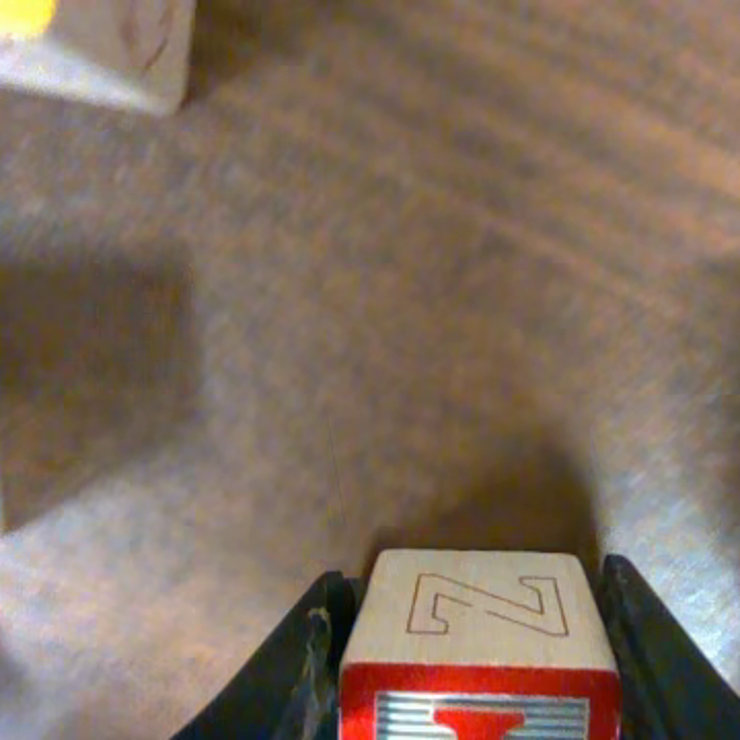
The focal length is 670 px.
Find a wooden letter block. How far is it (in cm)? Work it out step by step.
Pixel: (479, 656)
Endpoints: (348, 645), (609, 645)
Apparent size = 609 - 348 = 261 px
True size ≈ 3.0 cm
Distance from the camera = focal length · true size / apparent size = 670 · 3.0 / 261 = 7.7 cm
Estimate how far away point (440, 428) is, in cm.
10.0
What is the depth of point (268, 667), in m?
0.07
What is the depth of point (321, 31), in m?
0.09
